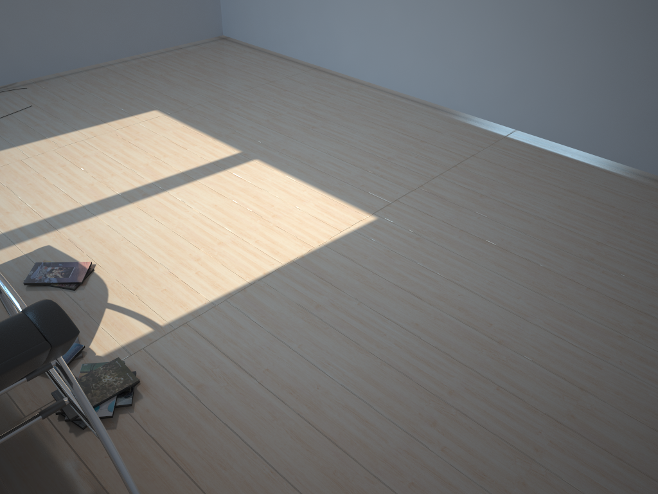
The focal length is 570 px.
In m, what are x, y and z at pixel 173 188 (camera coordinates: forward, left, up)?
(4.02, 1.10, 0.41)

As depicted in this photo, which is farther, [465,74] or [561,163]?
[465,74]

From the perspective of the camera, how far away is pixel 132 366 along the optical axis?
2.65 metres

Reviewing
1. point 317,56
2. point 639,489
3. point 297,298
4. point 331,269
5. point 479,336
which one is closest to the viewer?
point 639,489

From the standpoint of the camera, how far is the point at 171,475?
2.20 m

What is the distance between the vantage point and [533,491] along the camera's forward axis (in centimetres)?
218

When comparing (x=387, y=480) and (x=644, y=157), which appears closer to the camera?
(x=387, y=480)

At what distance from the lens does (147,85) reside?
18.7 ft

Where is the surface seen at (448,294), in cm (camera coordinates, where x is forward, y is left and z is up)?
(313, -66, -26)

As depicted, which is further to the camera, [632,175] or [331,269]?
[632,175]

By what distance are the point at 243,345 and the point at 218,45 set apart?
16.7 feet

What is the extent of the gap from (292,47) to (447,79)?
6.70 feet

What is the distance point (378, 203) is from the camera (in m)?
3.92

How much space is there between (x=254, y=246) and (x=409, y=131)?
83.0 inches

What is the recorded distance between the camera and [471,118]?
5165 mm

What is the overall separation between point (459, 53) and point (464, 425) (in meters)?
3.58

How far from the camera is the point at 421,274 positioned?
3.28 meters

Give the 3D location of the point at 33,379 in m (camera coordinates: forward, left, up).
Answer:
(2.57, 1.33, -0.60)

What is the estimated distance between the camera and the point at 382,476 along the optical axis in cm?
221

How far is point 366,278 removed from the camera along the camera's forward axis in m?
3.23

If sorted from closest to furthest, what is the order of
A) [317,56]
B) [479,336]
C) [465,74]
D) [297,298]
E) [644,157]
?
[479,336], [297,298], [644,157], [465,74], [317,56]

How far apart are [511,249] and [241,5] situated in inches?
187

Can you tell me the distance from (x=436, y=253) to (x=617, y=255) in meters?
1.11
